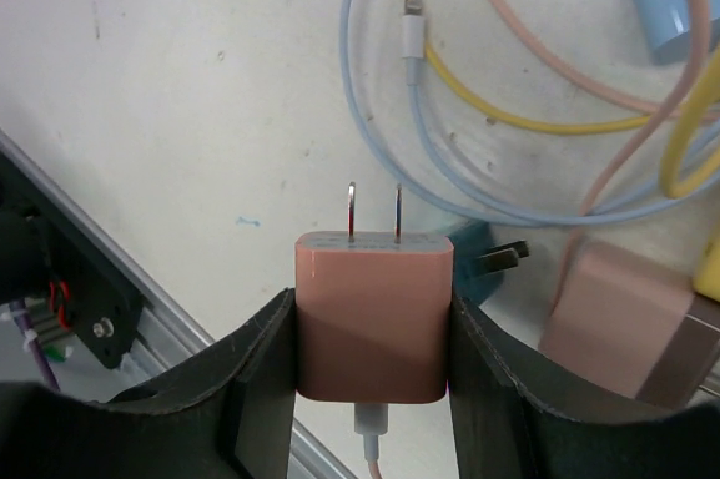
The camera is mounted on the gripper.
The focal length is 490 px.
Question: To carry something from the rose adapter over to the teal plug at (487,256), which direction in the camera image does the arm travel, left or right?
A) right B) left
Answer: B)

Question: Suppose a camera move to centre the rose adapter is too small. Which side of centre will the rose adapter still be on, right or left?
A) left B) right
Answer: B)

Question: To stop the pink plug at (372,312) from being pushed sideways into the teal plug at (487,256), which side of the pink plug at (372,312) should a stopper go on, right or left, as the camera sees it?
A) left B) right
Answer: B)

